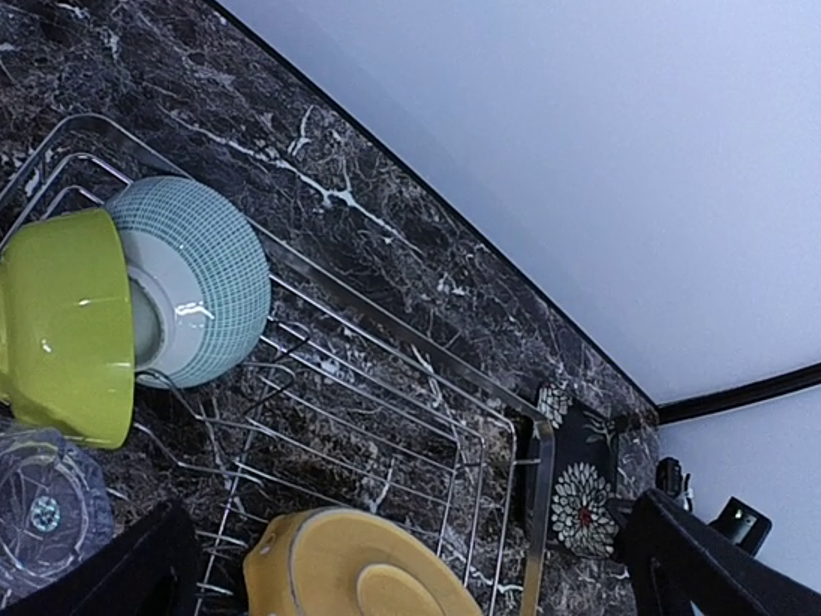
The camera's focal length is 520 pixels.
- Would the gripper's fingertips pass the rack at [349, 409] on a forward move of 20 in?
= yes
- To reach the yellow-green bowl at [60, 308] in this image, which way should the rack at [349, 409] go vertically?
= up
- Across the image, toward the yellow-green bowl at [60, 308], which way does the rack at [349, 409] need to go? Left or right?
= left
